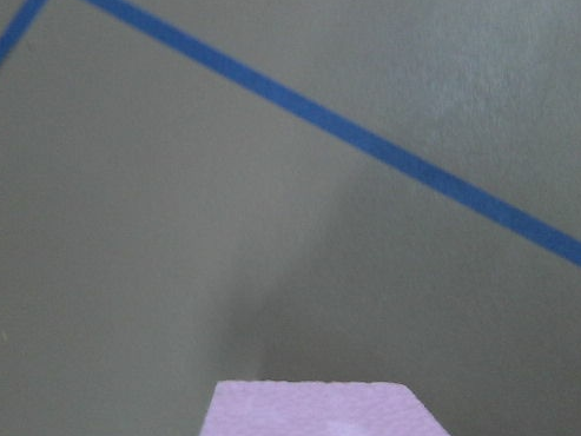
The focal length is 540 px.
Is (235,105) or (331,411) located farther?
(235,105)

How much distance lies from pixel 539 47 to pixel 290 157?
5.12 inches

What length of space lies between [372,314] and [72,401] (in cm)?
13.7

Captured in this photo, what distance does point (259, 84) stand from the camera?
0.26 meters

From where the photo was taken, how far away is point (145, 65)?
0.27m

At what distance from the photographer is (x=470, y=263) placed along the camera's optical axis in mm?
244

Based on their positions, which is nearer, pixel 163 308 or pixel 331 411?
pixel 331 411

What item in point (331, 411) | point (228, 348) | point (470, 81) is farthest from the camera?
point (470, 81)

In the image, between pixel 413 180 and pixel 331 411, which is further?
pixel 413 180

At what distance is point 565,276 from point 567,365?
0.04 metres

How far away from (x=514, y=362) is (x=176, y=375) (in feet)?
0.48

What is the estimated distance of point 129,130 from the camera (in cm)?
25.9

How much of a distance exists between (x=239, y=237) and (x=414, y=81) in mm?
111

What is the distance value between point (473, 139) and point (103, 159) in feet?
0.57

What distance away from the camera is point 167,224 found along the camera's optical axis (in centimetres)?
25.0

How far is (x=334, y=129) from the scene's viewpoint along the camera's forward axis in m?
0.26

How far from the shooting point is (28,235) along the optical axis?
9.85 inches

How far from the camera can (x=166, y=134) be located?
10.17 inches

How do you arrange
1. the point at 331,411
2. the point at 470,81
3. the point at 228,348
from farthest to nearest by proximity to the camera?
the point at 470,81, the point at 228,348, the point at 331,411

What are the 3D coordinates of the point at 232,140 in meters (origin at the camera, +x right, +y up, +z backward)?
(-0.027, 0.037, -0.257)

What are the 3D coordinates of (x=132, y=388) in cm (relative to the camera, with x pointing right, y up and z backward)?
(-6.9, -7.5, -23.6)

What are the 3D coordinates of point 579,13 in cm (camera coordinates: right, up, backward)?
(13.9, 9.9, -26.6)

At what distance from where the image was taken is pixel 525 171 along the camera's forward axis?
0.25 metres
